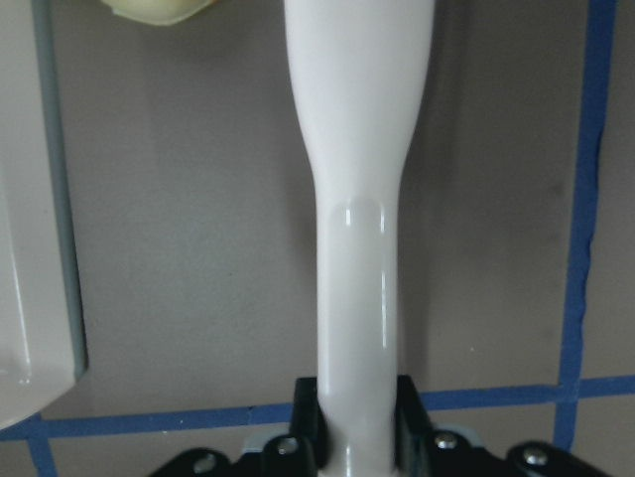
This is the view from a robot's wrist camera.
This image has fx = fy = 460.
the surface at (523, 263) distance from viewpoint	18.8 centimeters
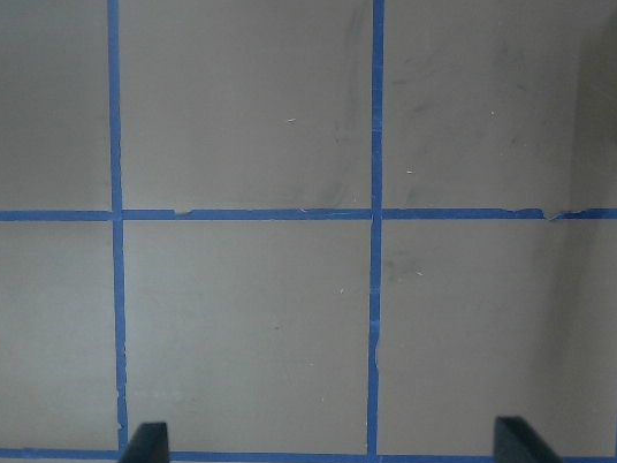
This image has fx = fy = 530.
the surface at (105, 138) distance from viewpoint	49.6 centimeters
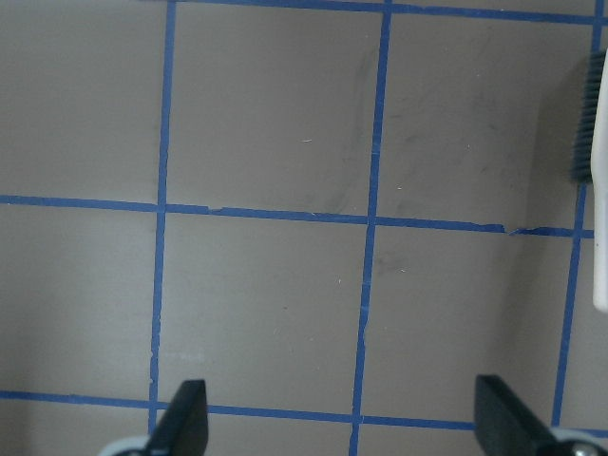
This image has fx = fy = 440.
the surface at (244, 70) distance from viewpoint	50.0 centimeters
